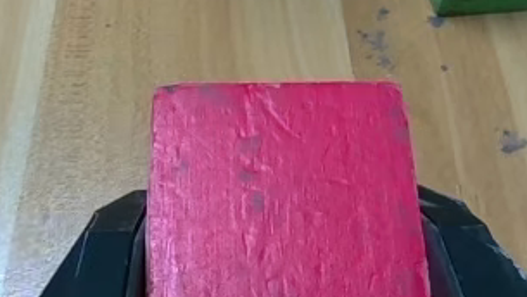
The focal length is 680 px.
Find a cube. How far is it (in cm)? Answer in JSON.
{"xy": [282, 223], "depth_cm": 10.6}
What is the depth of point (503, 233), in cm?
14.6
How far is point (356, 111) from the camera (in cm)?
11.2
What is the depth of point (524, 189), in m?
0.152
